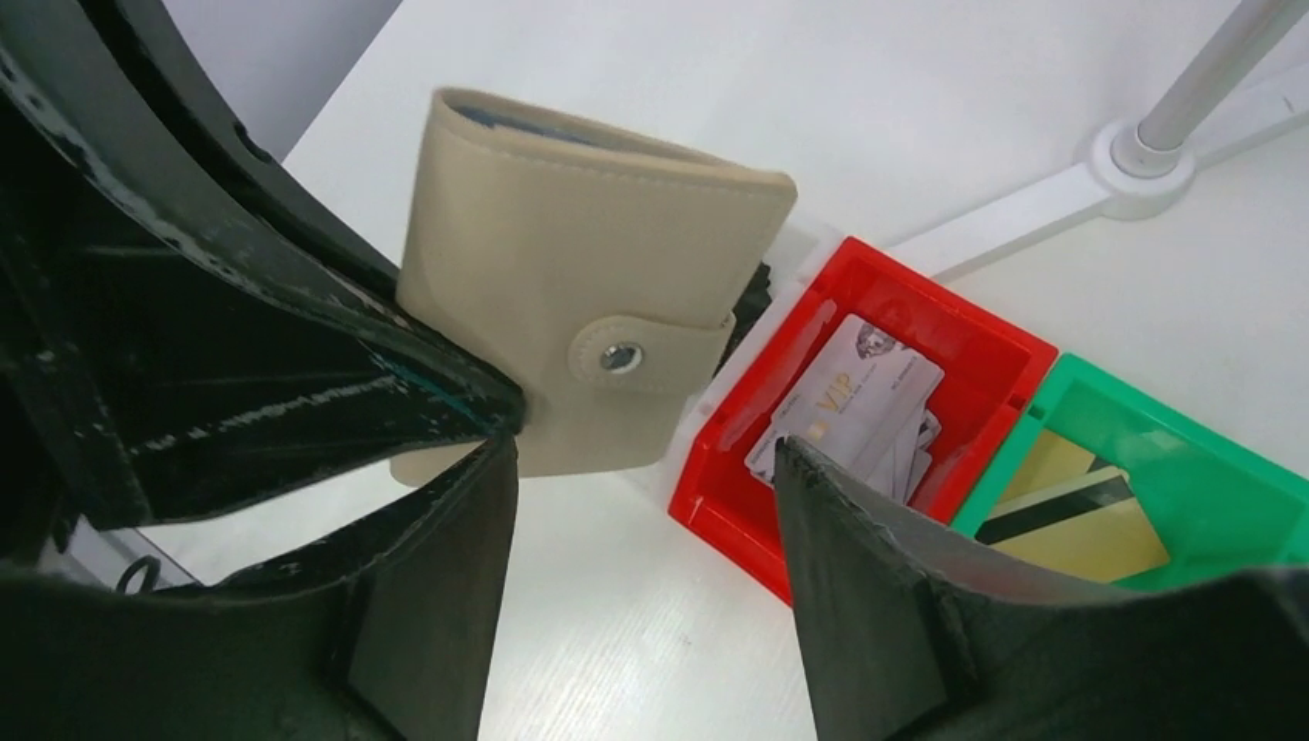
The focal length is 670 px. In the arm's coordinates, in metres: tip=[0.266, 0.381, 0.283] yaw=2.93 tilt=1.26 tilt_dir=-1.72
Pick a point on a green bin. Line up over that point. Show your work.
Green bin: pixel (1224, 502)
Spot straight below the gripper: (740, 552)
Offset right in the picture ≈ 0.225 m
Offset up in the picture ≈ 0.015 m
Picture right, in the arm's axes = (cos(yaw), sin(yaw)) = (cos(2.93), sin(2.93)) = (-0.978, 0.210)
Picture up, in the arm's axes = (-sin(yaw), cos(yaw)) = (-0.210, -0.978)
Move = offset right × picture right + offset up × picture up = 0.225 × (-0.978, 0.210) + 0.015 × (-0.210, -0.978) = (-0.223, 0.033) m
Target = tip + move = (0.266, 0.381) + (-0.223, 0.033) = (0.043, 0.414) m
Distance to move = √((-0.223)² + 0.033²) = 0.225 m
Lined up before moving (within 0.02 m)? 0.225 ≥ 0.02, so no
